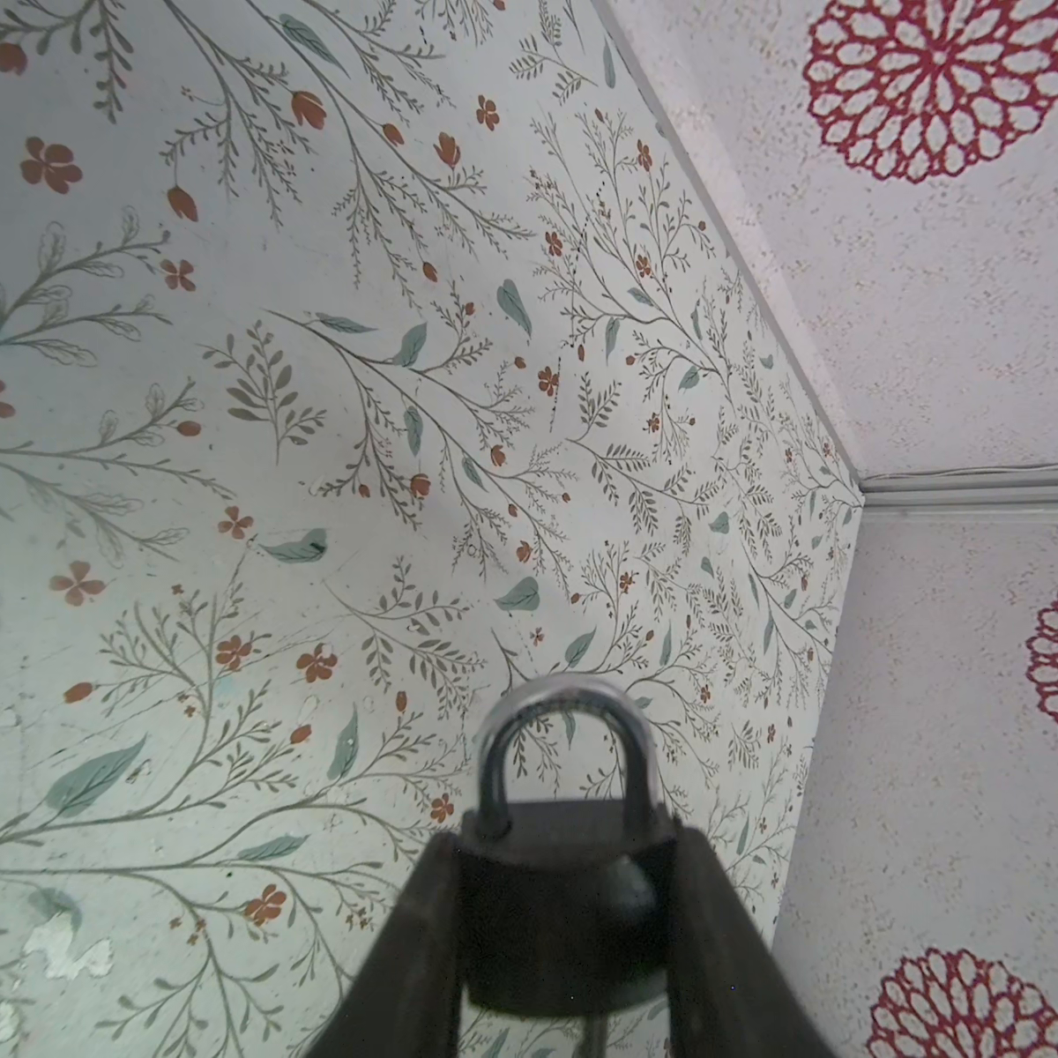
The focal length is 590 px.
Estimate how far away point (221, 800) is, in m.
0.24
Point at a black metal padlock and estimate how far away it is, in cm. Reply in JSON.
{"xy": [564, 865], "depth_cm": 7.9}
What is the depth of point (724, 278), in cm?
51.3
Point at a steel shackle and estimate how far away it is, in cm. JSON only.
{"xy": [564, 692], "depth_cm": 8.4}
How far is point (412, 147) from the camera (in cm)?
30.4
